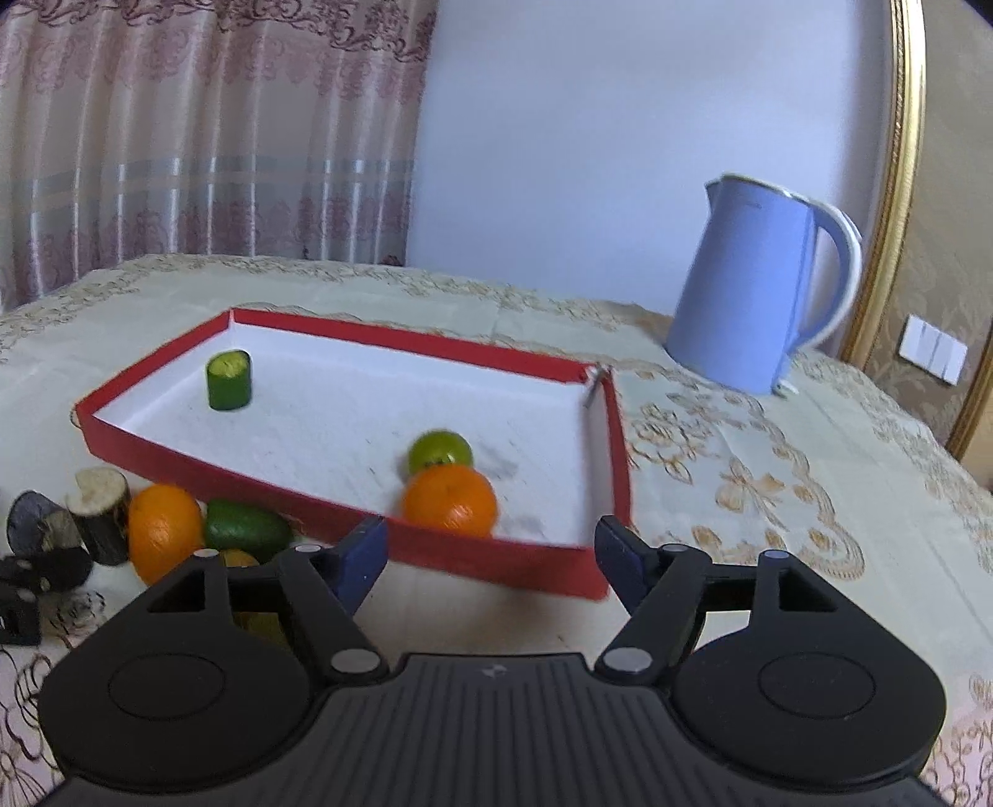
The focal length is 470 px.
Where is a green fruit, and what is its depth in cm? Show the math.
Position in the image: (437, 451)
Endpoints: (406, 457), (468, 445)
Span in the image = sqrt((468 - 406)**2 + (457 - 445)**2) = 63 px
True span ~ 3.2 cm
Distance from the camera = focal length * true span / span in the image = 470 * 3.2 / 63 = 23.9 cm
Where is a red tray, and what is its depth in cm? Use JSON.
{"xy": [485, 552], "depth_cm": 18.2}
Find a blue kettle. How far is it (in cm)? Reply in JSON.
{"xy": [756, 298], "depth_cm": 41.9}
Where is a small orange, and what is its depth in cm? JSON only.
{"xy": [449, 500], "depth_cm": 19.1}
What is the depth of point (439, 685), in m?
0.052
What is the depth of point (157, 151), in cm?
64.3
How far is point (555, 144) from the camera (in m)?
1.016
